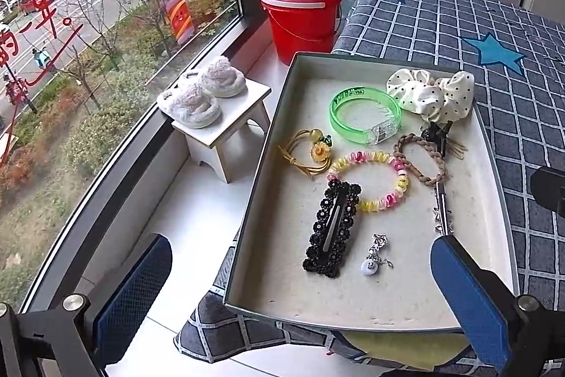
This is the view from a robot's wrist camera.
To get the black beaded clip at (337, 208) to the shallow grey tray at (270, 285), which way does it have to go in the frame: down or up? down
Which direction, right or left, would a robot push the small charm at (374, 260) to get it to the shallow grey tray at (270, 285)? left
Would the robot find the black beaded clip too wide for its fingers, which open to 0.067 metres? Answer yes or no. no
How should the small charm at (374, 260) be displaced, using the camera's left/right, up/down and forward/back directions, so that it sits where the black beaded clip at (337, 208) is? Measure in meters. left by 0.026 metres, then up by 0.038 metres, then forward by 0.023 metres
